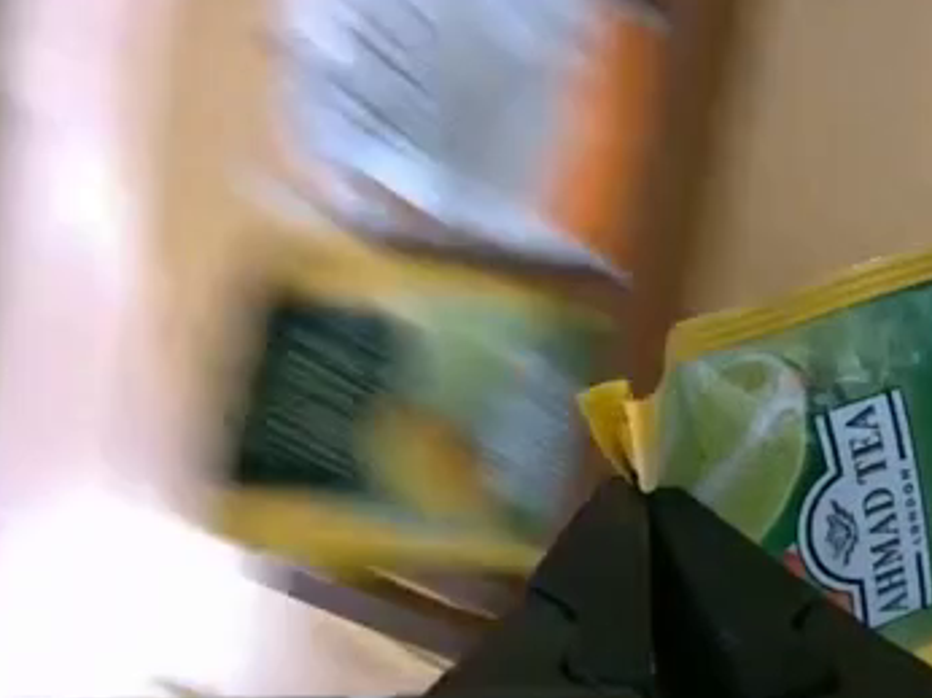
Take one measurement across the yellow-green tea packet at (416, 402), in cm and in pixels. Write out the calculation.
Actual span ≈ 6.9 cm
Opposite edges: (382, 563), (446, 265)
Span in pixels = sqrt((446 - 382)^2 + (563 - 265)^2) = 305 px
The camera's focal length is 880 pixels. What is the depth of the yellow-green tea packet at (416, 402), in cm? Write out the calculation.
Distance from the camera = focal length * actual span / span in pixels = 880 * 6.9 / 305 = 19.9 cm
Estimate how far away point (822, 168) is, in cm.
21.9
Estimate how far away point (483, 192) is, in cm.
19.5
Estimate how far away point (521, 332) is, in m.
0.197
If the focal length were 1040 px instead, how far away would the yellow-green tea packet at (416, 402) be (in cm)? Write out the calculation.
Distance from the camera = focal length * actual span / span in pixels = 1040 * 6.9 / 305 = 23.5 cm
